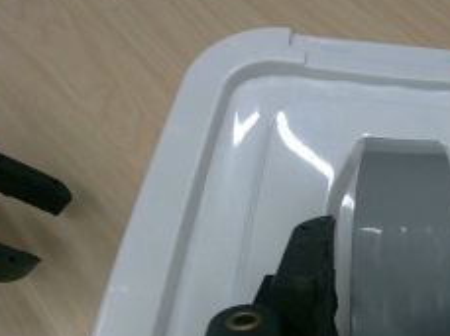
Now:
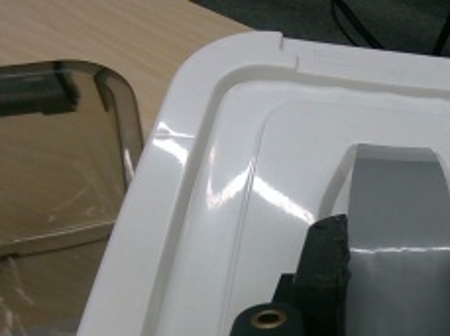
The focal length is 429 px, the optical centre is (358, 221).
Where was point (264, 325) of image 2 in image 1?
on the gripper
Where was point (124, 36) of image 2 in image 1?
[427, 29]
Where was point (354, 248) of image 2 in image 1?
moved
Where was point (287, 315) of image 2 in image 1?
on the gripper
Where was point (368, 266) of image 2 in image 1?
moved
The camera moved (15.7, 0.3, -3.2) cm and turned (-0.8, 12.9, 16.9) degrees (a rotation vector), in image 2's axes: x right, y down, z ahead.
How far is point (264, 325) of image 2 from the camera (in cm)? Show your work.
Match in image 1: it moves with the camera, so can't triangulate
Estimated depth ≈ 6.9 cm
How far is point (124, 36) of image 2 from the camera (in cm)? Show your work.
Match in image 1: (427, 29)
Lens distortion: small
With the camera's turn undone = (427, 29) rotated by (0.8, -12.9, -16.9) degrees = (271, 23)
Parallax in x = 271 - 124 = 147 px
Pixels from centre = 271 - 358 = -87 px
Depth = (focal length * move right - pixels from centre * move ahead) / parallax = (429 * 15.7 - (-87) * (-3.2)) / 147 = (6735.3 - 278.4) / 147 = 6456.9 / 147 = 43.9 cm
